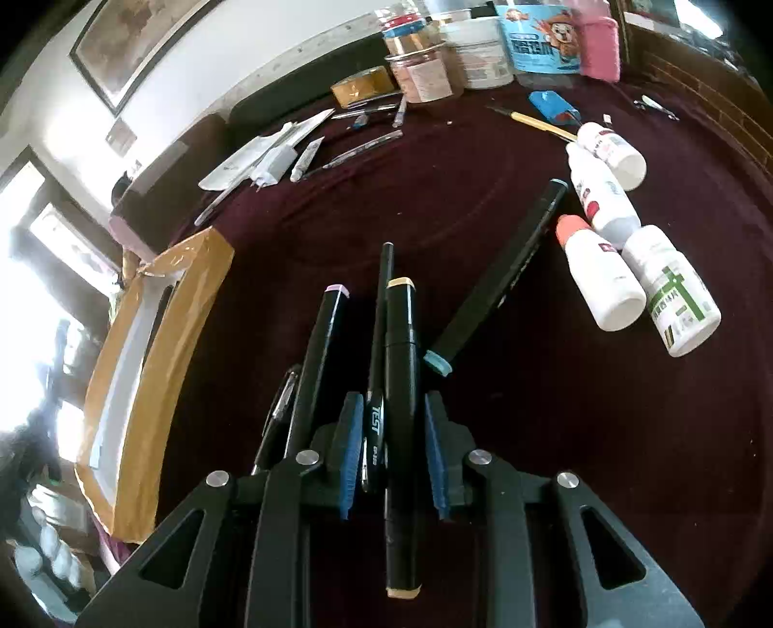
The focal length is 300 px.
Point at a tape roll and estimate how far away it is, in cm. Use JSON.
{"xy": [363, 87], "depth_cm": 38.6}
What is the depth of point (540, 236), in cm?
14.0
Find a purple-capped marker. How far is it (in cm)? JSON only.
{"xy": [322, 353], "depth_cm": 14.4}
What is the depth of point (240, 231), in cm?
30.6
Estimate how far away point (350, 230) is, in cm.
21.7
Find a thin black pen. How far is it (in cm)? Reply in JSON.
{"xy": [384, 290], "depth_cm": 15.3}
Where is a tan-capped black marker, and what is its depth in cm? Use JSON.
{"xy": [401, 377], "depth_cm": 11.8}
